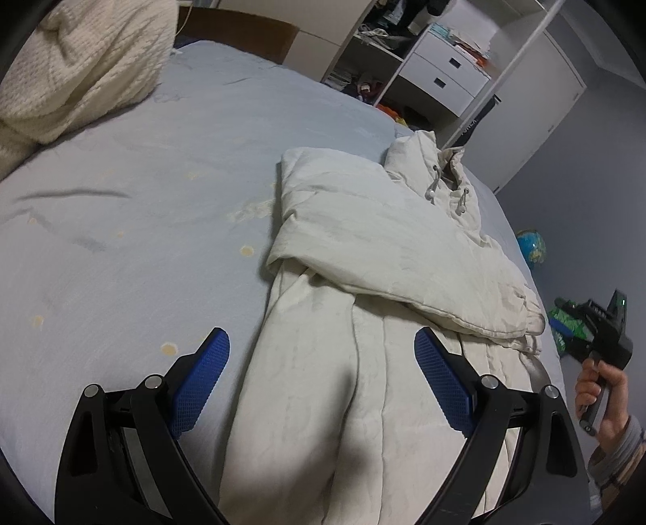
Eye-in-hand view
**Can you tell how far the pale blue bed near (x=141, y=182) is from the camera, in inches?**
I'd estimate 8.5 inches.

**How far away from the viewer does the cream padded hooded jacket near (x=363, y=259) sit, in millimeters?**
Somewhere near 196 millimeters.

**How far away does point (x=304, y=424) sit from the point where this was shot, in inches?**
Somewhere near 4.6 inches.

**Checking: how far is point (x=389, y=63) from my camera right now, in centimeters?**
The depth is 117.8 centimeters.

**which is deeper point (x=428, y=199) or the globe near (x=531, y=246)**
The globe near (x=531, y=246), by depth.

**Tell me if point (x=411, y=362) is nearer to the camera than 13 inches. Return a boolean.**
true

